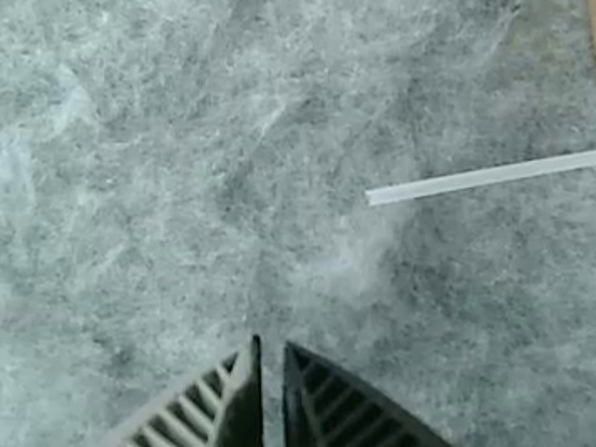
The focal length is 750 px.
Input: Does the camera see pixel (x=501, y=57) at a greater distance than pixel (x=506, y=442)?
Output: yes
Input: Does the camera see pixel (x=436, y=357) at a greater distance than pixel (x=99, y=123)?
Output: no
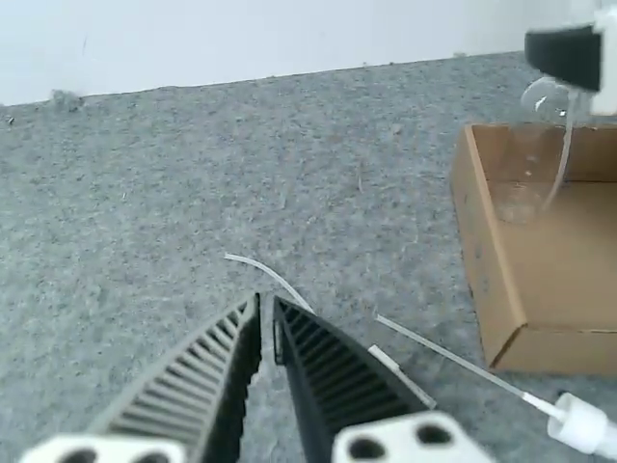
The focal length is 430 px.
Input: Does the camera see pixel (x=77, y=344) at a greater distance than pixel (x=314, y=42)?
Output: no
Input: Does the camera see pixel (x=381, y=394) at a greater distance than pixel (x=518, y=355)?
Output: no
